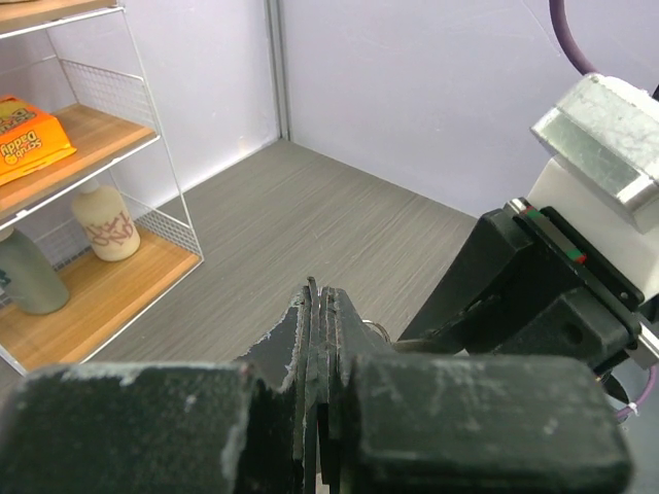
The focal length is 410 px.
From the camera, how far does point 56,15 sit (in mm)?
406

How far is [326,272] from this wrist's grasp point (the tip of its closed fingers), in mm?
547

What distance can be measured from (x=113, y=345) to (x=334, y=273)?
0.356 meters

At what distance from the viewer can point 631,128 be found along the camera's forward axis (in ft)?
0.359

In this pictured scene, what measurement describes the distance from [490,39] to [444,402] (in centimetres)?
75.2

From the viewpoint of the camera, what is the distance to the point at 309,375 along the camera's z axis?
8.6 centimetres

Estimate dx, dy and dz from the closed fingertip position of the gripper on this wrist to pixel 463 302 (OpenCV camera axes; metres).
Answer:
(0.062, 0.005, 0.028)

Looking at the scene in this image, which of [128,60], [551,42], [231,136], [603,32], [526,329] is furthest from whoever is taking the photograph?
[231,136]

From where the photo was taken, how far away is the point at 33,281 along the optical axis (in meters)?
0.577

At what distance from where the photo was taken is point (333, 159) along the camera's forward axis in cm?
97.7

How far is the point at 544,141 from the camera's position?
128mm

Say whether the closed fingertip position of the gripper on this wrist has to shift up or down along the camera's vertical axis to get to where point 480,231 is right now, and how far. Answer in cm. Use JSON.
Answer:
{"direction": "up", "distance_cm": 2.6}

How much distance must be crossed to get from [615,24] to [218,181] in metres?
0.748

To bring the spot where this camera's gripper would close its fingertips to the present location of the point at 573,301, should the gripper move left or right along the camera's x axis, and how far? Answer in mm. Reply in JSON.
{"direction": "right", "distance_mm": 87}

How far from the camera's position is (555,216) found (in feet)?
0.532

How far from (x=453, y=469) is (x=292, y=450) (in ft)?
0.124

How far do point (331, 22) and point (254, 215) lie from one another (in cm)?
42.2

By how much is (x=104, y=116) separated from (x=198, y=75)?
282mm

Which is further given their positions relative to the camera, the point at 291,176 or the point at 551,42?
the point at 291,176

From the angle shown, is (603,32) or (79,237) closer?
(603,32)

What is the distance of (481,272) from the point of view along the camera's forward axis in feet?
0.556

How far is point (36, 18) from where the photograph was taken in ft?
1.297

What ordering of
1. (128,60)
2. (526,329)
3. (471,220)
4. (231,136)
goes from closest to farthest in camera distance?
(526,329)
(128,60)
(471,220)
(231,136)

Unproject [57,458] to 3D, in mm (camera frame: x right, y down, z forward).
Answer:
(-21, 16, 30)

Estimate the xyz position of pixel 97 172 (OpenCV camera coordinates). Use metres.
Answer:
(-0.288, -0.095, 0.496)

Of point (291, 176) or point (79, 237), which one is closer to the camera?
point (79, 237)

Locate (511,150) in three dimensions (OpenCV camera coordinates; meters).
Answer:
(0.325, -0.177, 0.722)
